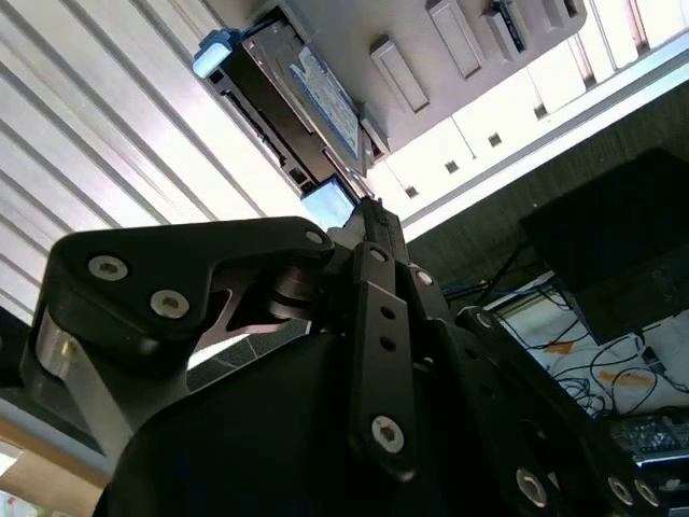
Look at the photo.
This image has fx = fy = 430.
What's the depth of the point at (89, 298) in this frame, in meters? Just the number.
0.070
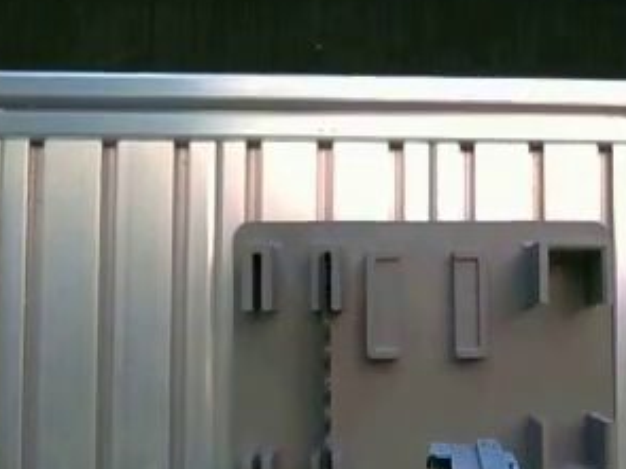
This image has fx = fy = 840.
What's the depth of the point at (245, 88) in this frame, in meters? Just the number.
0.483
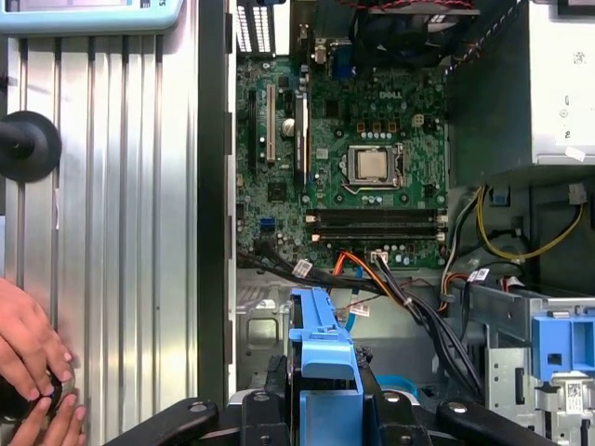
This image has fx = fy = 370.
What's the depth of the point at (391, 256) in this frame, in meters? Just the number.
0.420
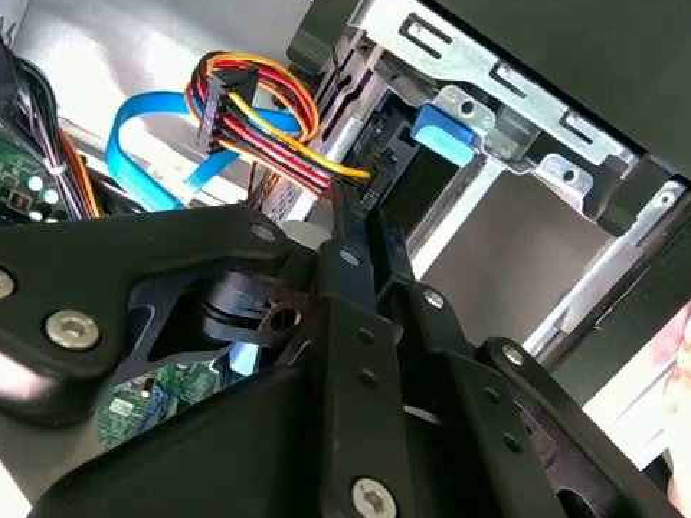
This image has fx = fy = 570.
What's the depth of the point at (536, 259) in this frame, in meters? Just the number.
0.224
